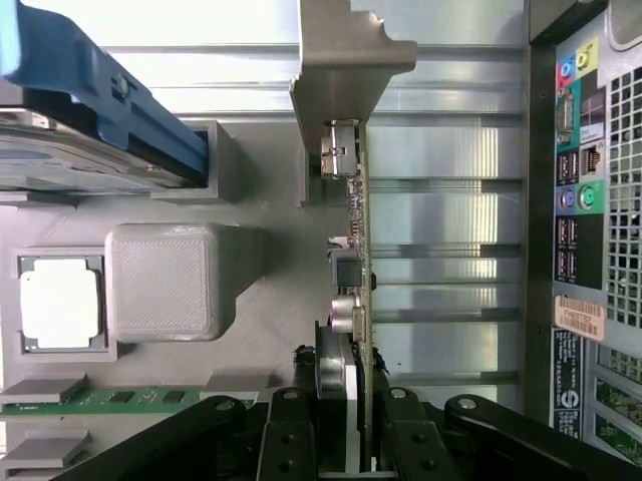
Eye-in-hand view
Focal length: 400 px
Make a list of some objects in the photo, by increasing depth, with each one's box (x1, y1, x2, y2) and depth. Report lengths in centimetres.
gray plastic block: [105, 223, 265, 343], 9.2 cm
blue hard drive caddy: [0, 0, 210, 193], 9.2 cm
gray plastic block: [0, 191, 78, 207], 20.1 cm
gray plastic block: [151, 121, 243, 205], 20.7 cm
gray plastic block: [295, 148, 347, 206], 20.7 cm
gray plastic block: [0, 373, 88, 404], 21.7 cm
gray plastic block: [200, 374, 269, 400], 21.9 cm
gray plastic block: [1, 430, 89, 472], 22.0 cm
green RAM stick: [0, 386, 201, 417], 22.0 cm

